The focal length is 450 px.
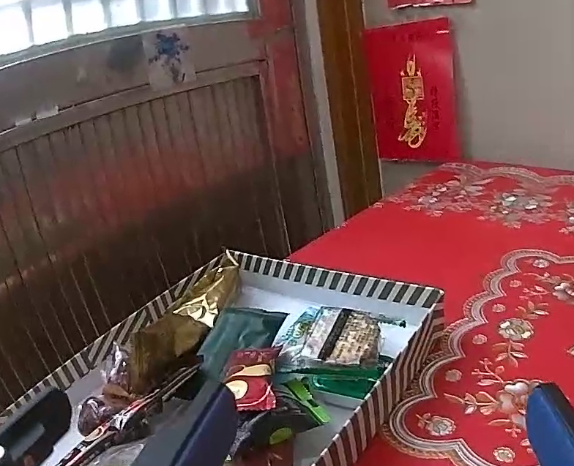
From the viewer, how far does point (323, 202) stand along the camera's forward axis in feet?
2.808

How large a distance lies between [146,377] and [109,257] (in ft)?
1.098

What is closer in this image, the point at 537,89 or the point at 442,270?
the point at 442,270

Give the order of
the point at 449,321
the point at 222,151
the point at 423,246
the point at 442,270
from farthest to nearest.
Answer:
1. the point at 222,151
2. the point at 423,246
3. the point at 442,270
4. the point at 449,321

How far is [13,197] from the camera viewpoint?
1.527 ft

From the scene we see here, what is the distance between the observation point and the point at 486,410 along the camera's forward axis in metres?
0.239

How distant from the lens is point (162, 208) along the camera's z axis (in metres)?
0.621

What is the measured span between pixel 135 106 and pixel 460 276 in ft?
1.482

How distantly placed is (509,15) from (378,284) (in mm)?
537

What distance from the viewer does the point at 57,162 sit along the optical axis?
50.0cm

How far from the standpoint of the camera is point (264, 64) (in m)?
0.704

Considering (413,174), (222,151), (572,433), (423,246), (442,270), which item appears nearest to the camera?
(572,433)

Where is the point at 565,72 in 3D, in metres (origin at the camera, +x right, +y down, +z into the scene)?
(0.411, -0.259, 0.564)

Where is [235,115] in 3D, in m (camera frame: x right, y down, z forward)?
(-0.084, -0.181, 0.685)

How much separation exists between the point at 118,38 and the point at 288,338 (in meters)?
0.446

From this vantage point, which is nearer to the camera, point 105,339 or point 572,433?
point 572,433

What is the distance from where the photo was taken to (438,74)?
71.0 centimetres

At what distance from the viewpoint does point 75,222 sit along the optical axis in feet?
1.735

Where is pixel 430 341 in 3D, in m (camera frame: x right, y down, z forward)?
(0.098, 0.075, 0.294)

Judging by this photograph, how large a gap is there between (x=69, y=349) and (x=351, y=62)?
656 mm

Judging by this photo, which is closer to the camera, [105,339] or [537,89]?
[105,339]

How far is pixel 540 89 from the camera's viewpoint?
0.603 meters

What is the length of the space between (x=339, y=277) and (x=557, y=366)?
0.182m
